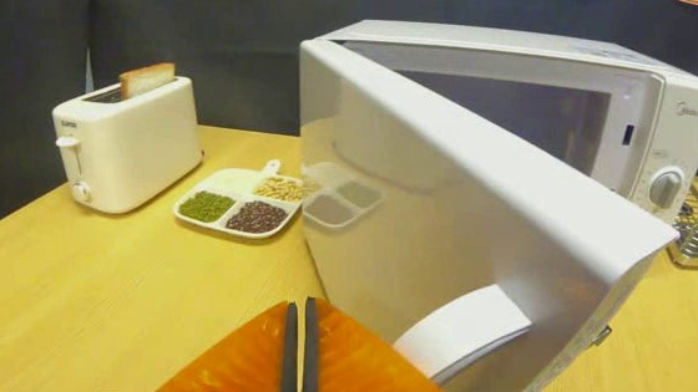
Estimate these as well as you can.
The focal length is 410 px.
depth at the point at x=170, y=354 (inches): 11.4
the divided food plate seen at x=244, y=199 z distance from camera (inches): 20.6
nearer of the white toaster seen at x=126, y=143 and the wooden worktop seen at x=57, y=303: wooden worktop
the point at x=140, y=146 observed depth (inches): 18.9
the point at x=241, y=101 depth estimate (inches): 32.6
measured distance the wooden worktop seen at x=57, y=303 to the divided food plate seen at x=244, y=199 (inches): 11.1
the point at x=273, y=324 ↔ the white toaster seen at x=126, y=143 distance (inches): 16.8
